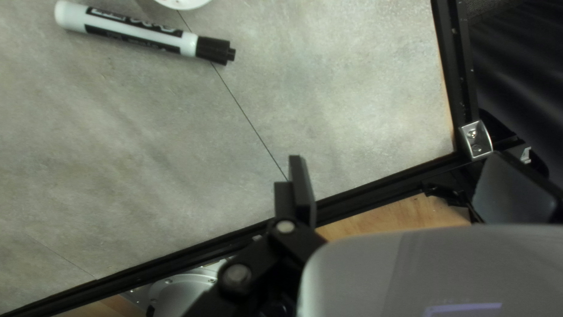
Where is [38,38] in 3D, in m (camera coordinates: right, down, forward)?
(-0.167, -0.085, 0.218)

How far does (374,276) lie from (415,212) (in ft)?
1.015

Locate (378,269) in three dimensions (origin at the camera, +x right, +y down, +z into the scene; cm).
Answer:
(2.3, 2.5, 7.3)

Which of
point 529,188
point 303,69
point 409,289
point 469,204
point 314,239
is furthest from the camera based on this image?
point 469,204

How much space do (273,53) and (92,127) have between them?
162 mm

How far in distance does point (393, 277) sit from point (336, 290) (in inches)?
0.52

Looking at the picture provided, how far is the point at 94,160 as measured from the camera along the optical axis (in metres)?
0.283

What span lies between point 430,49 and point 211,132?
0.186m

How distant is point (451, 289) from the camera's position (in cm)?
6.7

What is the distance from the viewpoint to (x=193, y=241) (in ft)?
1.174

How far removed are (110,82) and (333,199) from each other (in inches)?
8.81

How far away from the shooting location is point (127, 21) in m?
0.206

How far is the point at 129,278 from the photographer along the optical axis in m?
0.380

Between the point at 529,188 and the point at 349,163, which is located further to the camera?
the point at 349,163

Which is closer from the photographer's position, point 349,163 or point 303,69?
point 303,69

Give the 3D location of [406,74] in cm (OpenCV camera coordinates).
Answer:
(10.2, -6.9, 25.3)

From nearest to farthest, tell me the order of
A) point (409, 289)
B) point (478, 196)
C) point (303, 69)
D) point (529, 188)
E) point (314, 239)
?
1. point (409, 289)
2. point (314, 239)
3. point (529, 188)
4. point (478, 196)
5. point (303, 69)

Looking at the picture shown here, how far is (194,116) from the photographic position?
0.862ft

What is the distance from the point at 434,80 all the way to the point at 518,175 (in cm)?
15.0

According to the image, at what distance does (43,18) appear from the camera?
0.211 metres

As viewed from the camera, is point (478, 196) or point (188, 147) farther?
point (188, 147)

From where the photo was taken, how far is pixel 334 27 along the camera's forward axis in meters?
0.229

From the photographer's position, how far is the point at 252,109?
0.864 ft
